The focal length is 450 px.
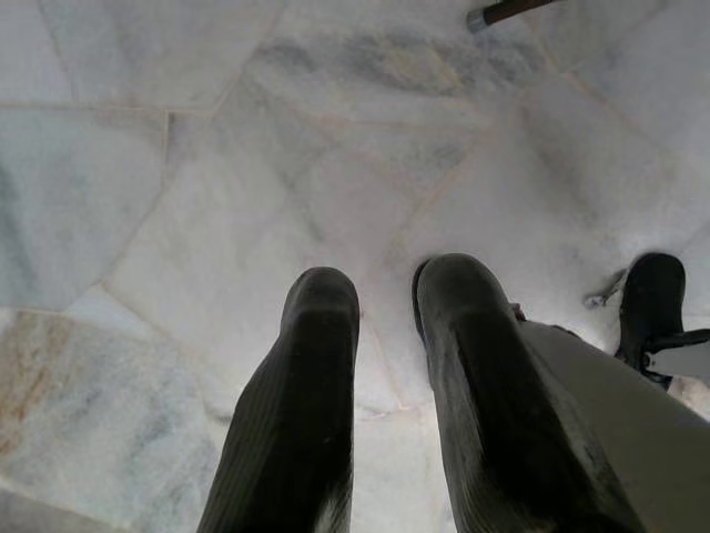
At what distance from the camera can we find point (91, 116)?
0.690 metres

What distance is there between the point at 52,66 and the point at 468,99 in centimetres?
62.4

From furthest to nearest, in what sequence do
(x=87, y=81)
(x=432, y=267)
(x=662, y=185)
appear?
(x=87, y=81)
(x=662, y=185)
(x=432, y=267)

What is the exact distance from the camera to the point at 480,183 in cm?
63.1

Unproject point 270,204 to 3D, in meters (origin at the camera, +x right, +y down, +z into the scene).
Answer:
(-0.127, -0.087, 0.661)

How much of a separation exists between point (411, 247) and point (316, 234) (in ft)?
0.446

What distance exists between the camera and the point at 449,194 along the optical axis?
63.6 cm

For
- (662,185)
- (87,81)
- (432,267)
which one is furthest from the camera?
(87,81)

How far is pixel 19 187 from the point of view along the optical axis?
70.0 cm

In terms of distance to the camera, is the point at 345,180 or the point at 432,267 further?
the point at 345,180

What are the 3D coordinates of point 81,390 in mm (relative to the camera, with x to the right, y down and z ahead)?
(-437, 197, 718)

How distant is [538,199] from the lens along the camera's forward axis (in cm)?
62.6

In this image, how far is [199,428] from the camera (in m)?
0.702

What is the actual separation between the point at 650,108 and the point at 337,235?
1.501 feet

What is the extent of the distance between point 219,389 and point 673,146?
0.730 meters

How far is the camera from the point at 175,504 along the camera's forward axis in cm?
71.9

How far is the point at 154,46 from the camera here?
673mm

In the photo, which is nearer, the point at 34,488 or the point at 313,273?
the point at 313,273

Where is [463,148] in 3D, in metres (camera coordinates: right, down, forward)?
(0.145, -0.162, 0.632)

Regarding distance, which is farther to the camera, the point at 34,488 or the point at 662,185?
the point at 34,488

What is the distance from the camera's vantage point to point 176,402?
702 millimetres

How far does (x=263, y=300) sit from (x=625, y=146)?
0.548 meters

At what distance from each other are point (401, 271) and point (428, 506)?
1.163ft
